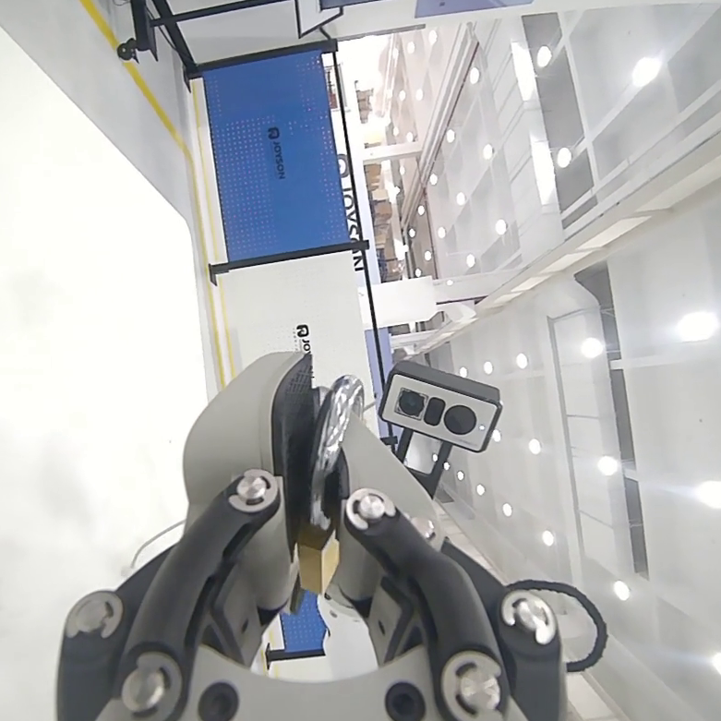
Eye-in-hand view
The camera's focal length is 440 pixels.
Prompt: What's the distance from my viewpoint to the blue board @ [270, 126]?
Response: Roughly 2915 millimeters.

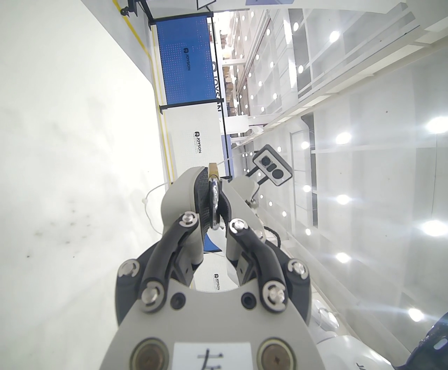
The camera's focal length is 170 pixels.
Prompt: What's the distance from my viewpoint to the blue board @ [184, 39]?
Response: Roughly 2591 millimeters.

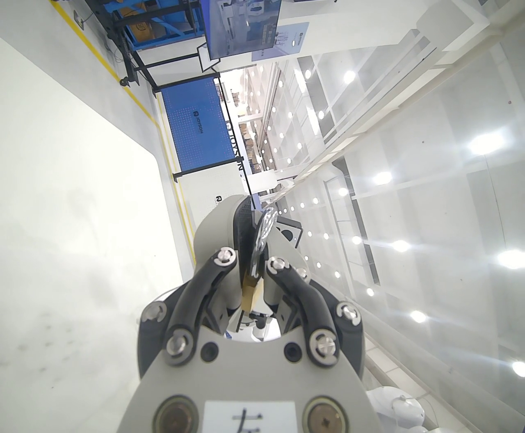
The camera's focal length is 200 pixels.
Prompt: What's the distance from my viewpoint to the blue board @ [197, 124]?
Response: Roughly 2950 millimeters.

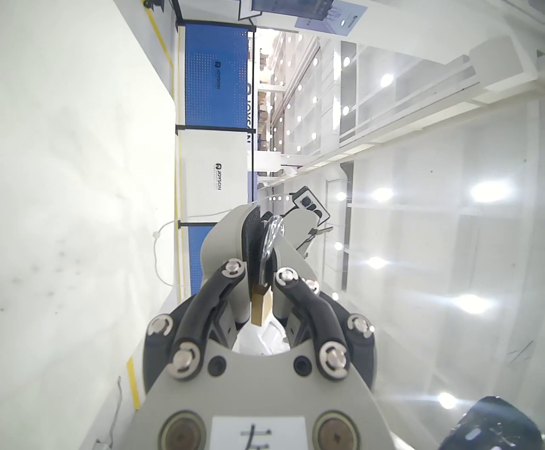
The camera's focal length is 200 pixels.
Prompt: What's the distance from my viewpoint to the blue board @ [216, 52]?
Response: Roughly 2606 millimeters.

